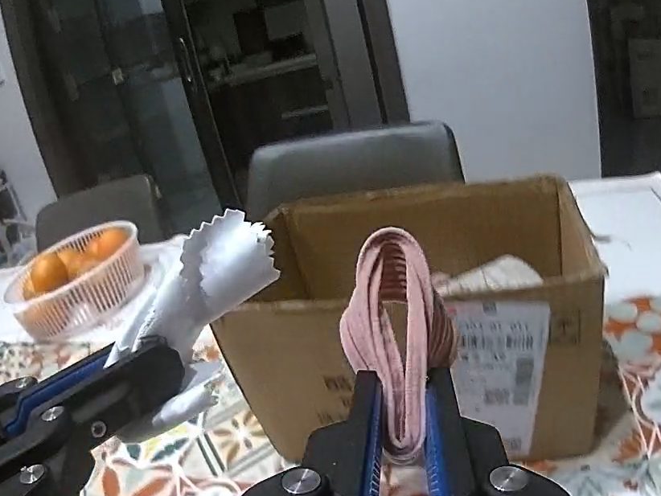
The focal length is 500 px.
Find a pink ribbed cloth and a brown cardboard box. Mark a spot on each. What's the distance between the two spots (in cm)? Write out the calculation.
Pink ribbed cloth: at (390, 263), depth ≈ 13.0 cm
Brown cardboard box: at (278, 343), depth ≈ 28.5 cm
Difference across the image ≈ 8.6 cm
Depth difference = 28.5 - 13.0 = 15.5 cm
Total distance = sqrt(difference across the image^2 + depth difference^2) = sqrt(8.6^2 + 15.5^2) = 17.7 cm
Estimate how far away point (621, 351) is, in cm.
38.9
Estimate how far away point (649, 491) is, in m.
0.268
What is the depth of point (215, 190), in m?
1.829
